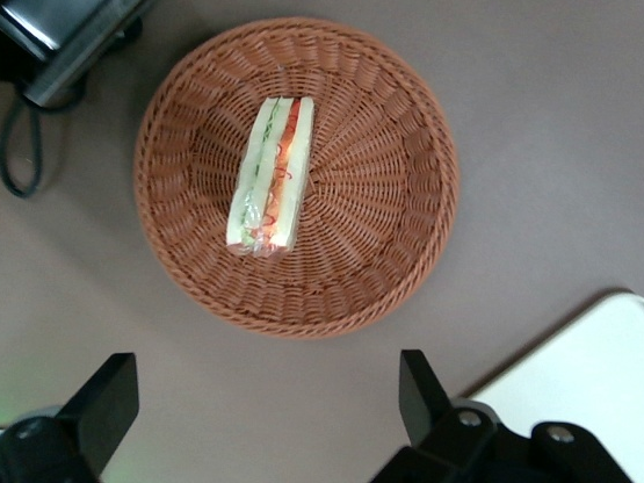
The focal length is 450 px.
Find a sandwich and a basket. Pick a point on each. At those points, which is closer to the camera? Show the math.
Sandwich: at (272, 172), depth ~ 36.8 cm
Basket: at (417, 175), depth ~ 42.6 cm
Comparison: 36.8 < 42.6
Answer: sandwich
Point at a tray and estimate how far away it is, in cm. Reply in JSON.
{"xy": [602, 373], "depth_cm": 48.9}
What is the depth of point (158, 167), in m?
0.420
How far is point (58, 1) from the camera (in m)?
0.381
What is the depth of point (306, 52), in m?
0.398
